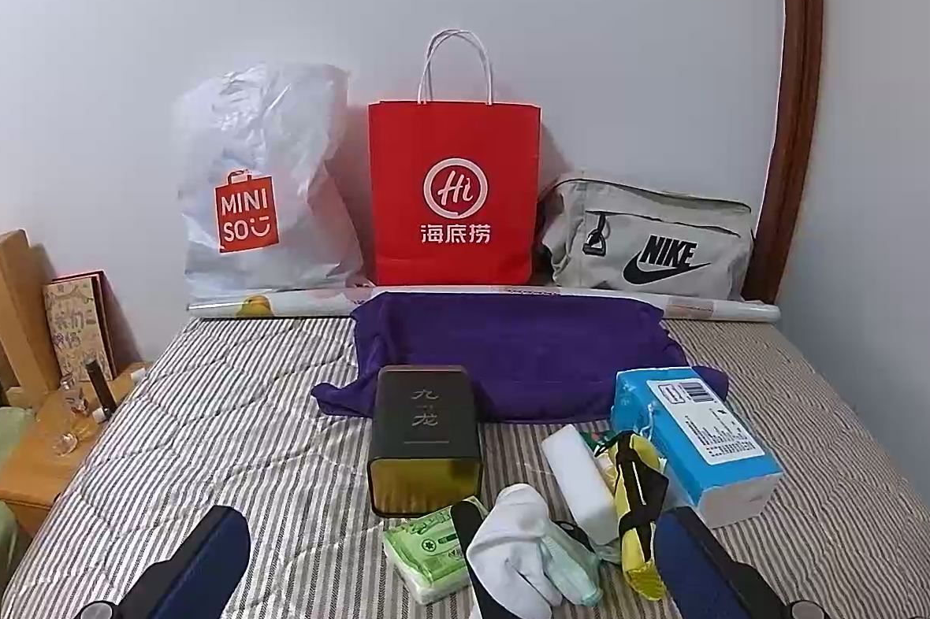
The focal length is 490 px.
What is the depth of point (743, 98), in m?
0.64
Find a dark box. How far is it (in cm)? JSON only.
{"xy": [423, 445], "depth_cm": 33.3}
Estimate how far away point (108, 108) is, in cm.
57.0
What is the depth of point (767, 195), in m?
0.74
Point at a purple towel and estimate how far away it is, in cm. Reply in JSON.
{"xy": [537, 356], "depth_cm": 54.0}
